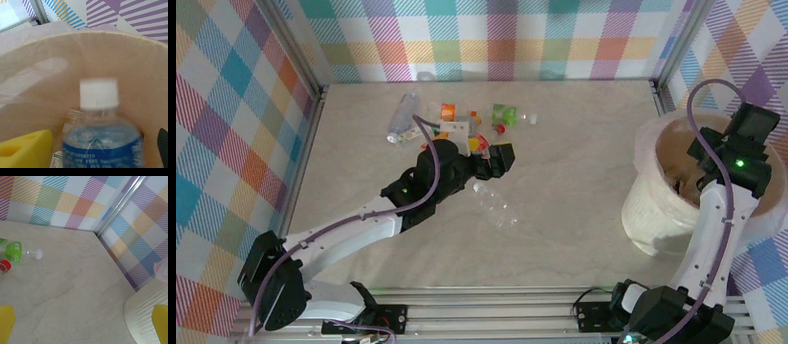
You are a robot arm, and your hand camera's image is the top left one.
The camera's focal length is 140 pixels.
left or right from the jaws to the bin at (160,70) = Right
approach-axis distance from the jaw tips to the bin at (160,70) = 2.5 inches
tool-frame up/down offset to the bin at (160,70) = Up: 0.9 inches
